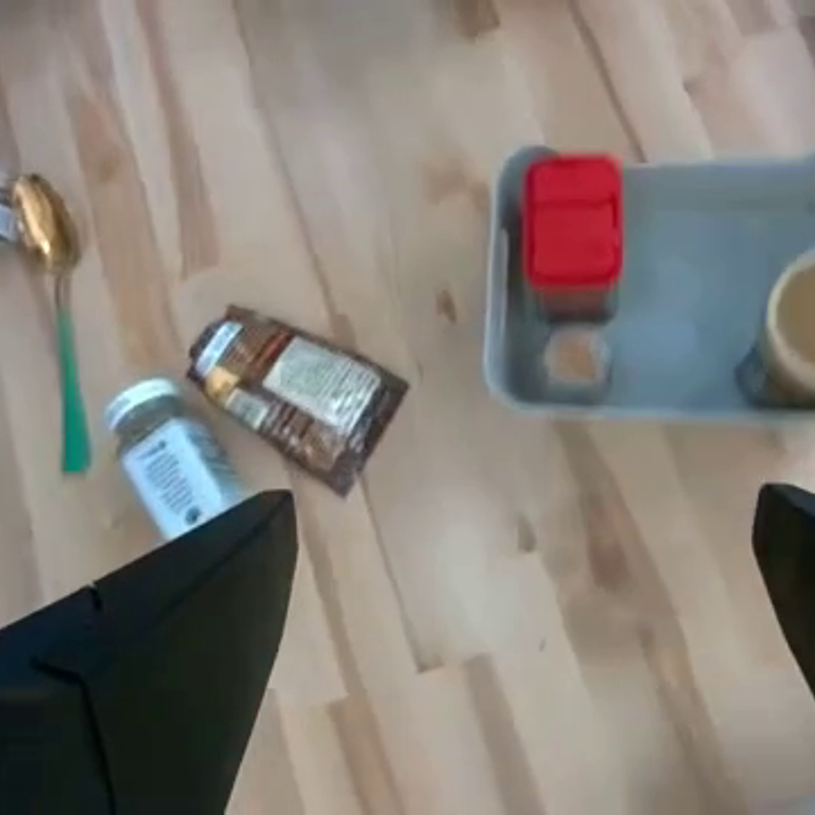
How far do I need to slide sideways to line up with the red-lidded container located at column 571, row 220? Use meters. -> right: 0.036
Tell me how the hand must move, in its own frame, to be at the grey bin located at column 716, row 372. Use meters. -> right: 0.125, down: 0.074, forward: 0.296
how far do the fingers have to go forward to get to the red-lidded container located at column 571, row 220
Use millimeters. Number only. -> 267
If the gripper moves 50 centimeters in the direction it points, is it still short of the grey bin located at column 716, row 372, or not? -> No.
